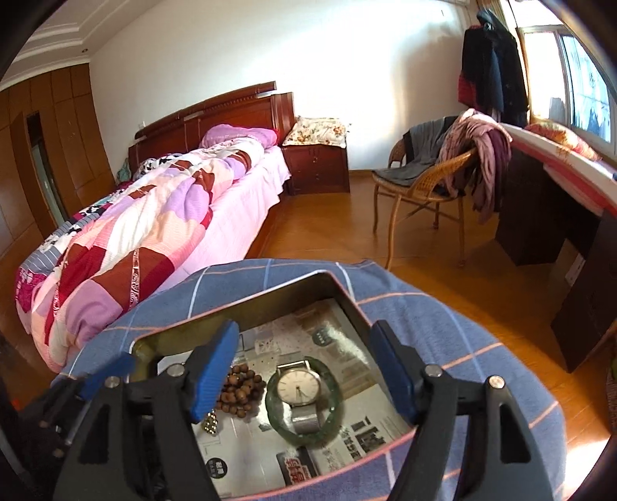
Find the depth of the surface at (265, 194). approx. 143.9cm
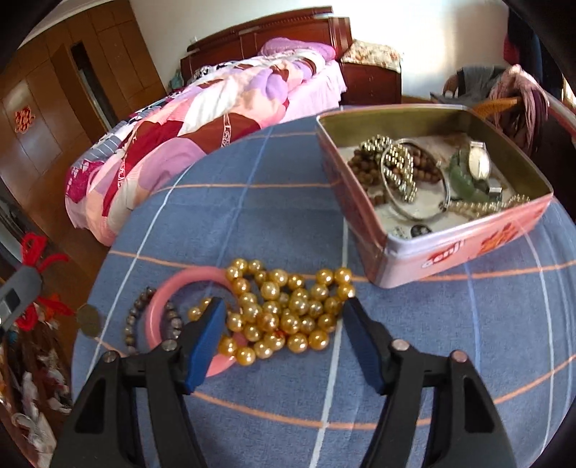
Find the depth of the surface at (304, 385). approx. 10.3cm
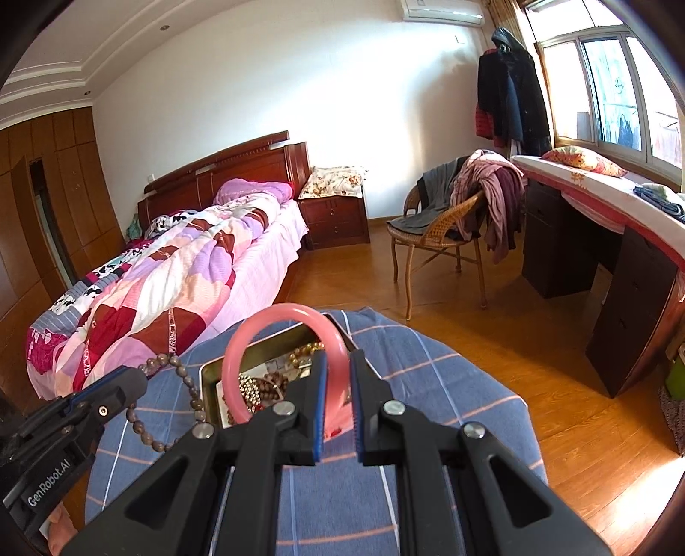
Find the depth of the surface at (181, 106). approx. 192.4cm
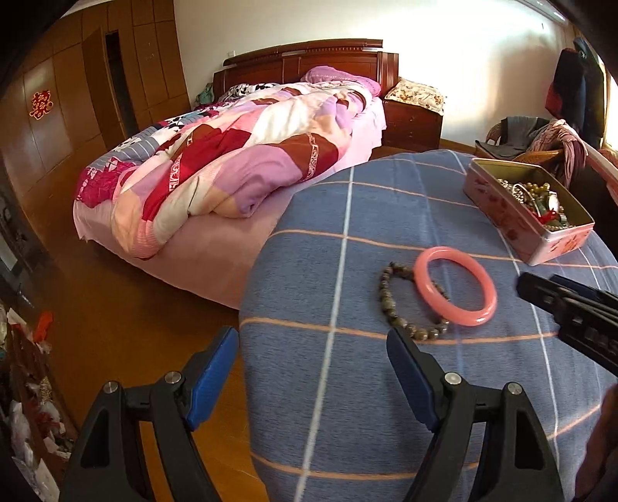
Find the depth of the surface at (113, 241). approx. 85.0cm
